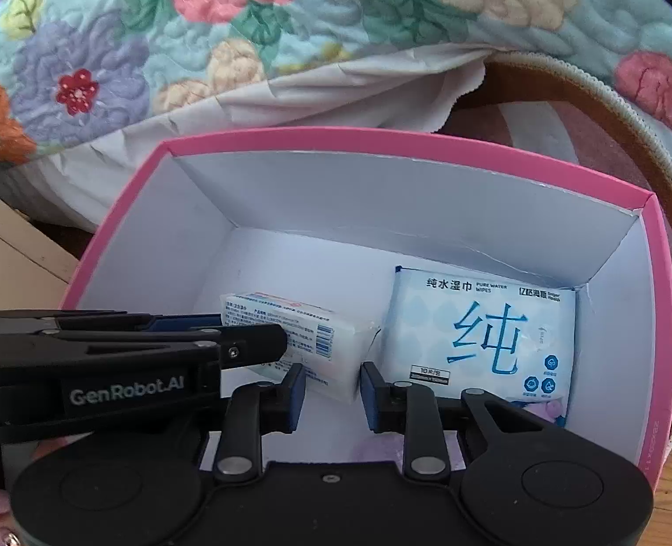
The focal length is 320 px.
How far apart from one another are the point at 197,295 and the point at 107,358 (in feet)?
0.653

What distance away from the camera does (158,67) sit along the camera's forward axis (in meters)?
0.195

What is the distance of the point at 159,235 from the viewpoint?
212 millimetres

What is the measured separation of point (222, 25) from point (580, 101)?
22.2cm

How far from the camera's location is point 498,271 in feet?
0.619

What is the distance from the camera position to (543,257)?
0.517 ft

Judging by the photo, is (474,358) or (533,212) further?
(474,358)

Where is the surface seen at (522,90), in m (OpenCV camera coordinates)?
(0.108, -0.108, 0.146)

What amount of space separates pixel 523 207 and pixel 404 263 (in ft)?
0.321

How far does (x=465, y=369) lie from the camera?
0.163 metres

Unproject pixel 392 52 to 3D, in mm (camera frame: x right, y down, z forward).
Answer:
(32, -124, 152)

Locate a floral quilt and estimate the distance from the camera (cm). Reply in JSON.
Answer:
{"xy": [200, 58], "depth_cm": 19.2}

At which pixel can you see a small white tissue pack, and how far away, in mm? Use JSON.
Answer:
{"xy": [297, 326], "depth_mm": 142}

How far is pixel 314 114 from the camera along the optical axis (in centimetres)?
21.9

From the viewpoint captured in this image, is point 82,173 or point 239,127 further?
point 82,173

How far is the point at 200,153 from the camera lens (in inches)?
7.55

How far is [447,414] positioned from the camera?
0.277ft

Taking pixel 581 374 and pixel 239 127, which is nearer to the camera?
pixel 581 374

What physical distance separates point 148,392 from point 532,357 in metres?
0.175
